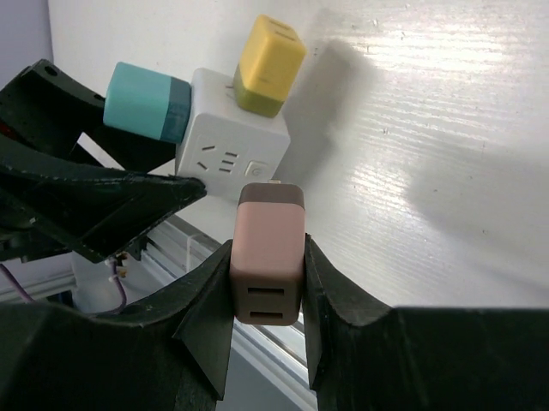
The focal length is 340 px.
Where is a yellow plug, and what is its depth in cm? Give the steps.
Location: (273, 53)
Endpoints: (248, 111), (285, 25)
Size in the image = √((285 − 248)² + (111 − 25)²) = 94 px
Actual size ≈ 5.2 cm
Distance from the camera = focal length × actual size / size in the image = 340 × 5.2 / 94 = 18.8 cm
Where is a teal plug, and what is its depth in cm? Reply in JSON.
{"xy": [147, 103], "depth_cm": 18.4}
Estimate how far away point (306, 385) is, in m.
0.28
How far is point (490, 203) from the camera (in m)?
0.17
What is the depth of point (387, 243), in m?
0.21
